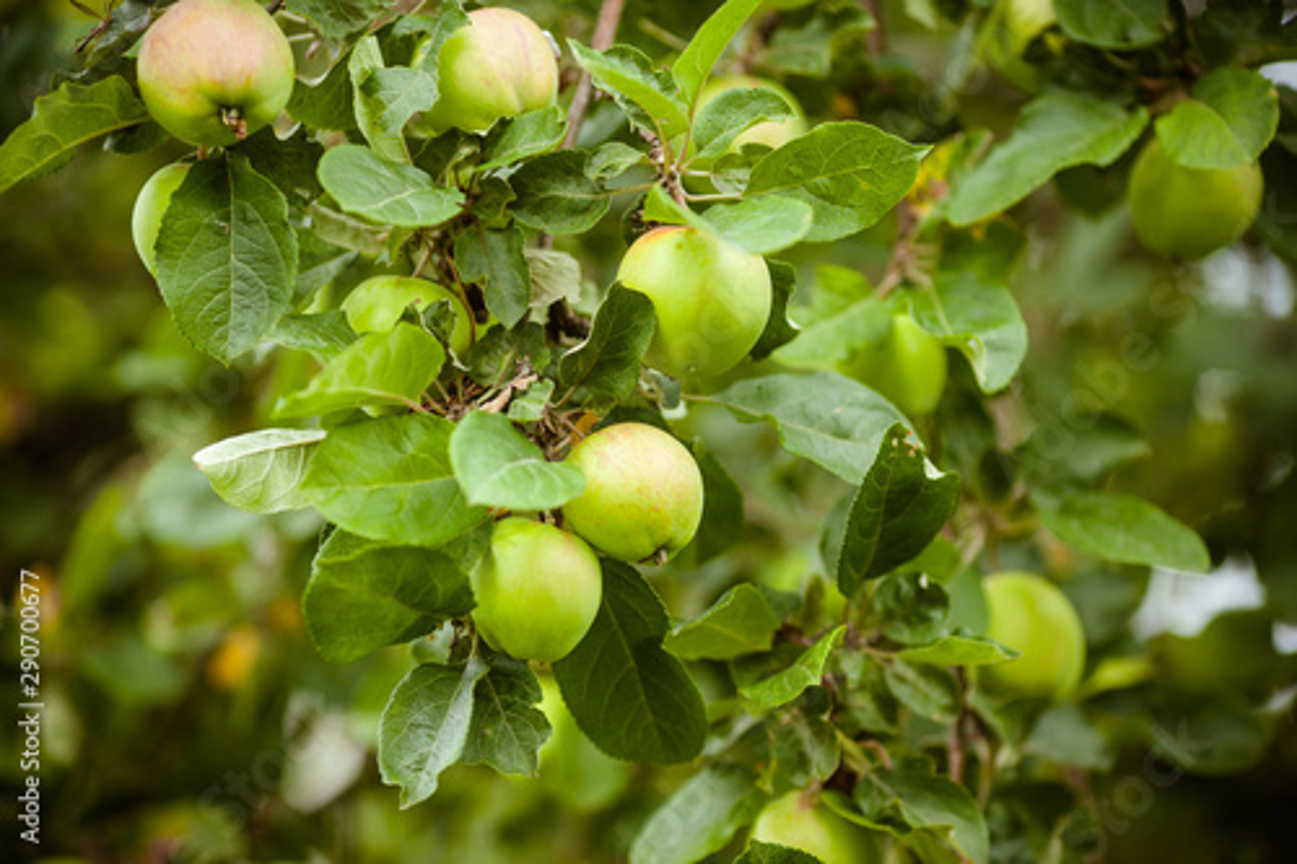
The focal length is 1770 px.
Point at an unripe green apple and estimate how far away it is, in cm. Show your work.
Location: (699, 299)
Endpoints: (654, 229), (737, 361)
Size in the image = √((737 - 654)² + (361 - 229)²) = 156 px
Real size ≈ 5.5 cm
Distance from the camera = focal length × real size / size in the image = 1770 × 5.5 / 156 = 62.4 cm
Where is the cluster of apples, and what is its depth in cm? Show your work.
Location: (603, 520)
Endpoints: (486, 639), (680, 444)
Size in the image = √((680 - 486)² + (639 - 444)²) = 275 px
Real size ≈ 9.3 cm
Distance from the camera = focal length × real size / size in the image = 1770 × 9.3 / 275 = 59.9 cm
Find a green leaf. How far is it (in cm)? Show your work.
Location: (226, 255)
Endpoints: (226, 154), (226, 361)
Size in the image = 361 - 154 = 207 px
Real size ≈ 7.6 cm
Distance from the camera = focal length × real size / size in the image = 1770 × 7.6 / 207 = 65.0 cm
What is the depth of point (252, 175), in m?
0.66
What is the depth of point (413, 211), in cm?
60.1
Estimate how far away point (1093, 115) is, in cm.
83.1
